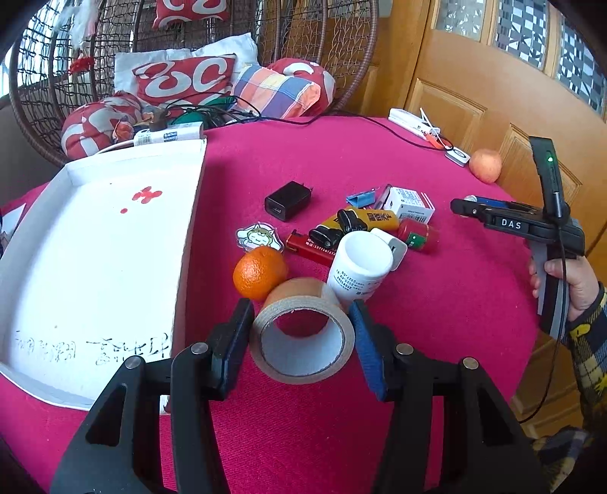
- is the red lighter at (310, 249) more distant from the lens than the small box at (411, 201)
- No
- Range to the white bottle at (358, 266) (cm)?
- Maybe 13.3 cm.
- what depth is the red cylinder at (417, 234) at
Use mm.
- I'd say 216 mm.
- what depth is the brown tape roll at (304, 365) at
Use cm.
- About 11.1 cm from the camera.
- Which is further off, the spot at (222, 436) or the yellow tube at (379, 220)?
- The yellow tube at (379, 220).
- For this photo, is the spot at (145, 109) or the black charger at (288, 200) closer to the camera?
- The black charger at (288, 200), by the look of it.
